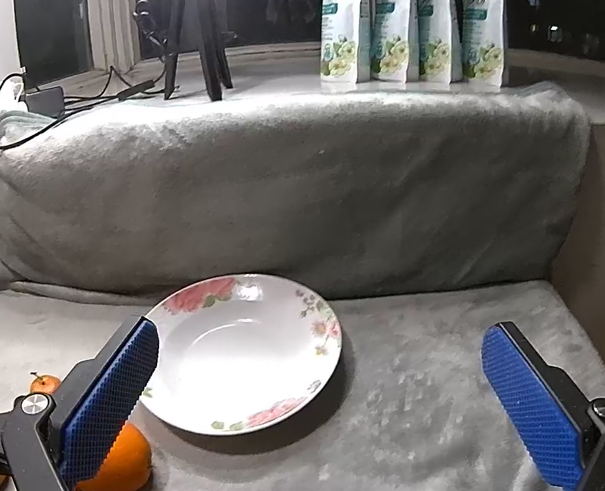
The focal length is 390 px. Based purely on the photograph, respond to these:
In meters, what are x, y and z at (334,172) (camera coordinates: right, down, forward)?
(0.027, -0.062, 0.327)

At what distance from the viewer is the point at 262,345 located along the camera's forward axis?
0.34 m

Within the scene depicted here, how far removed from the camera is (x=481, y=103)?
0.30 m

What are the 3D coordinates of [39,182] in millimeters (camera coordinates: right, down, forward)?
(-266, -57, 328)

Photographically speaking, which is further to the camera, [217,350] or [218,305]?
[218,305]

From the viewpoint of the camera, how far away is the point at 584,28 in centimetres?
85.7

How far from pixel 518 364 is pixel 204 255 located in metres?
0.32

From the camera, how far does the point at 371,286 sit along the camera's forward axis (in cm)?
38.6

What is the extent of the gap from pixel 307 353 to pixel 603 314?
441 mm

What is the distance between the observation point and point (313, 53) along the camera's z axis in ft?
3.16

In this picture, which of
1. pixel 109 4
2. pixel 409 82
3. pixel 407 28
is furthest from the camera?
pixel 109 4

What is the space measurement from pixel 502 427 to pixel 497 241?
0.18 meters

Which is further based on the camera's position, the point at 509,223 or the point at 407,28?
the point at 407,28

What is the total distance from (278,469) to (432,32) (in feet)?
1.63

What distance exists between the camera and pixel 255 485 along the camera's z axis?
23.0cm

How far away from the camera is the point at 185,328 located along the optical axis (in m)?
0.35

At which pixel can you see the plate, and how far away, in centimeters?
(245, 353), 33.5 centimeters

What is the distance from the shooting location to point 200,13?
36.2 cm
